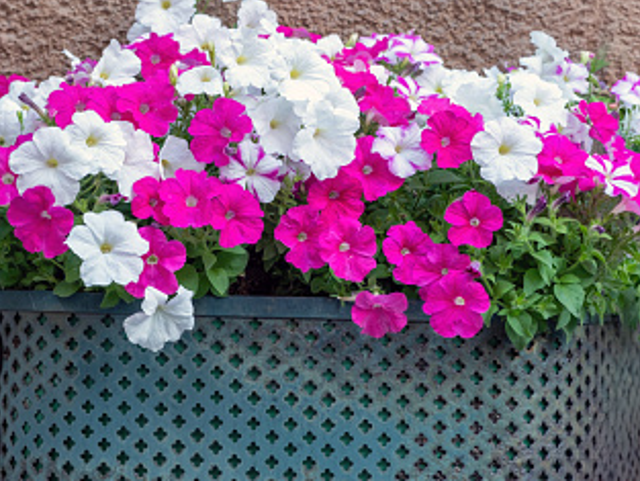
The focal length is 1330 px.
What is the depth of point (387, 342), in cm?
106.9
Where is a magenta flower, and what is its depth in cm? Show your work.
Position in the image: (434, 267)
Opposite edges: (393, 277), (469, 256)
Apparent size = √((469 - 393)² + (277 - 256)²) = 79 px
Real size ≈ 6.2 cm
Distance = focal length · real size / apparent size = 1330 · 6.2 / 79 = 104.4 cm
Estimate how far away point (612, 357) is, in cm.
115.0
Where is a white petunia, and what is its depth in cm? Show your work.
Position in the image: (52, 164)
Opposite edges: (11, 154), (88, 172)
Apparent size = √((88 - 11)² + (172 - 154)²) = 79 px
Real size ≈ 6.1 cm
Distance = focal length · real size / apparent size = 1330 · 6.1 / 79 = 102.7 cm
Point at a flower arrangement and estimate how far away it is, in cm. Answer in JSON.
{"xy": [311, 181], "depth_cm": 108.2}
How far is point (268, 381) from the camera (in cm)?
106.6
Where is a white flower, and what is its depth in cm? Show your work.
Position in the image: (107, 248)
Opposite edges: (84, 215), (135, 279)
Apparent size = √((135 - 84)² + (279 - 215)²) = 82 px
Real size ≈ 6.2 cm
Distance = focal length · real size / apparent size = 1330 · 6.2 / 82 = 100.6 cm
